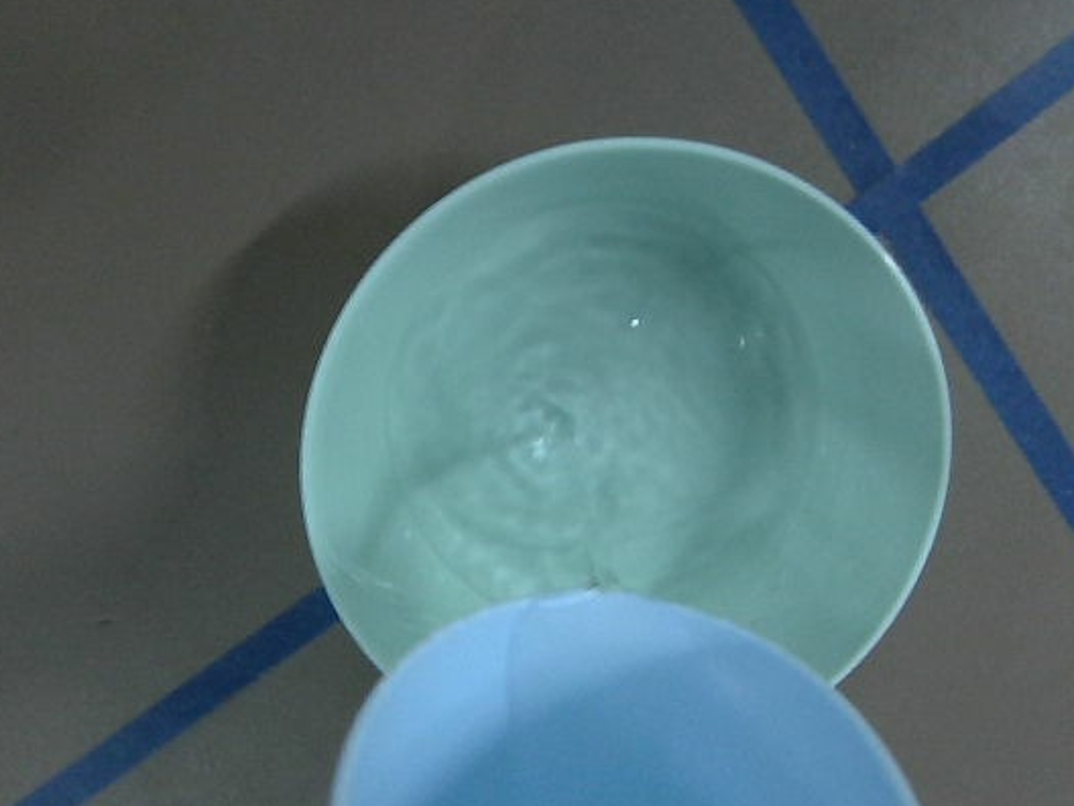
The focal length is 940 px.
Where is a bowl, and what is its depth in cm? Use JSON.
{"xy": [635, 367], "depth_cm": 20.7}
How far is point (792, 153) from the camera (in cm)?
20.2
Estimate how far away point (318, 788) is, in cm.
23.1
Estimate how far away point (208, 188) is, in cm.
20.1
